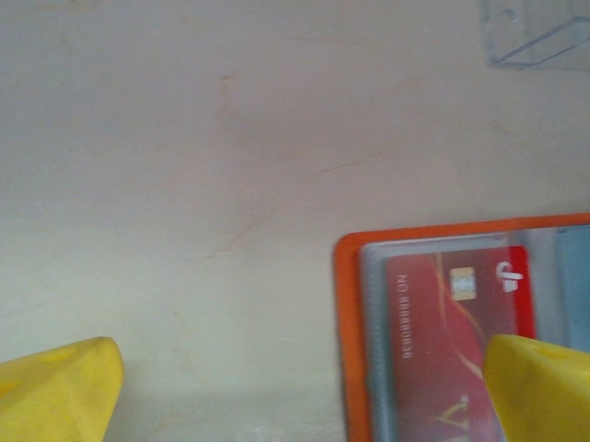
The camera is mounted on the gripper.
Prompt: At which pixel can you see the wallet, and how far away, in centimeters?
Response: (343, 322), 12.3 cm

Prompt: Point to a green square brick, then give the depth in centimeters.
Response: Green square brick not found.

